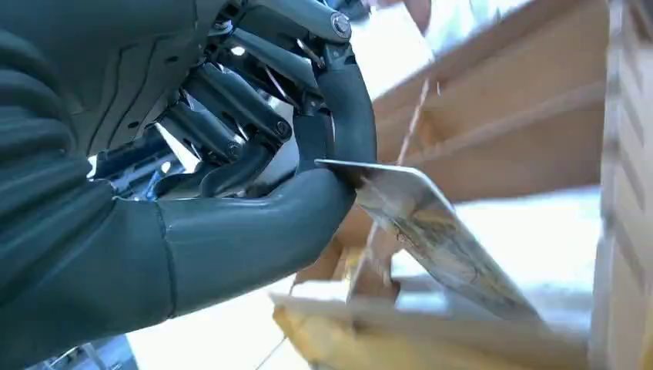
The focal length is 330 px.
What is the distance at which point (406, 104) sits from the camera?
0.254 metres

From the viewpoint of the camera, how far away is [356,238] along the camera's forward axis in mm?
265

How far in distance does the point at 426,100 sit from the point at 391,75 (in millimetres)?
307

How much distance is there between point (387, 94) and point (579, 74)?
128mm

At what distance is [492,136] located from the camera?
173 millimetres

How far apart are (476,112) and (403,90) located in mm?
65

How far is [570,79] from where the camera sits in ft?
0.558

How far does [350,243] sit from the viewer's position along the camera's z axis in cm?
27.1

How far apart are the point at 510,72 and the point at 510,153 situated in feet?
0.165

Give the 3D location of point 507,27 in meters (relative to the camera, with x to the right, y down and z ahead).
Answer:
(0.101, -0.096, 0.193)

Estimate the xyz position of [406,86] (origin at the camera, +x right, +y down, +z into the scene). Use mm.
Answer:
(54, -79, 250)

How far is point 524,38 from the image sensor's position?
189mm

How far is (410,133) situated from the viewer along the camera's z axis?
22.2 centimetres

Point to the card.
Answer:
(431,231)

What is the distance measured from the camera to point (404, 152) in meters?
0.217
